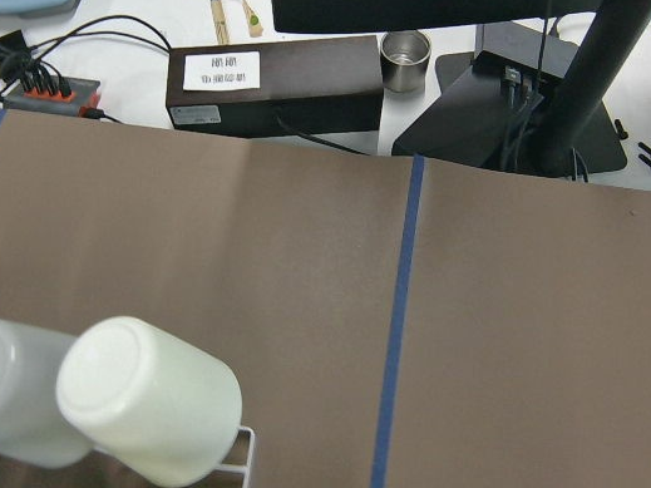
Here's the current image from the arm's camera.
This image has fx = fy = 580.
Q: Estimate the camera's range to the cup seen at (153, 398).
a: 52.5cm b: 28.1cm
A: b: 28.1cm
Q: length the cup seen at (153, 398) please
a: 10.1cm b: 17.4cm
A: a: 10.1cm
